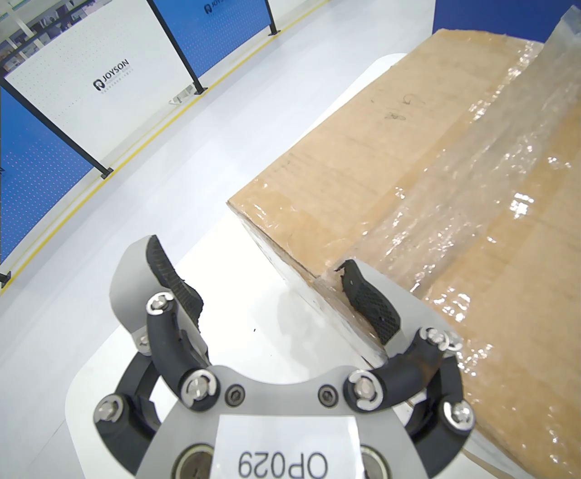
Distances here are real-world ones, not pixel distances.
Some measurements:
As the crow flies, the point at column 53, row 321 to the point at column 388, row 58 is 2.18 m.
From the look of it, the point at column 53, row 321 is 1.33 m from the camera.
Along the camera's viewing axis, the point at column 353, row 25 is 2.28 m out.
